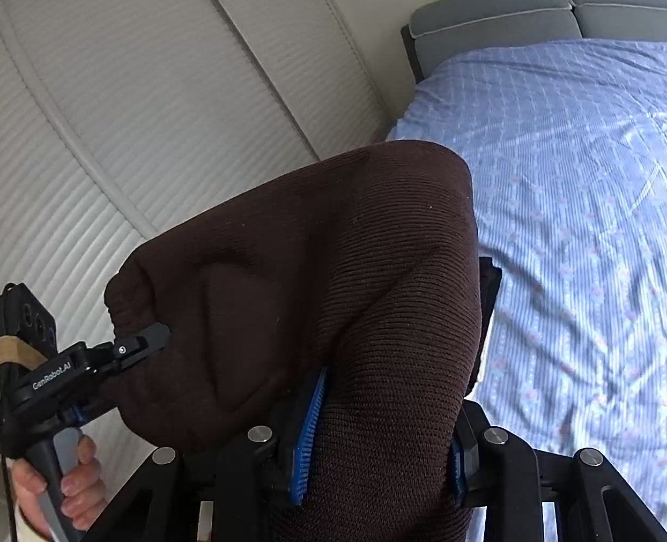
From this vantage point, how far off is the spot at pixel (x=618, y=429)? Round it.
26 centimeters.

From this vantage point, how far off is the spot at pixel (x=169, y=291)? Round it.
20 centimeters.

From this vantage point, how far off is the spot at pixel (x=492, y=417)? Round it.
38 centimeters.

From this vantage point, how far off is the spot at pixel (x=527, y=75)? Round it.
95 centimeters.

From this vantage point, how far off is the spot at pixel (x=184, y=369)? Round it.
18 centimeters.

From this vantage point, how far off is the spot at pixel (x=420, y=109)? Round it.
122 centimeters.

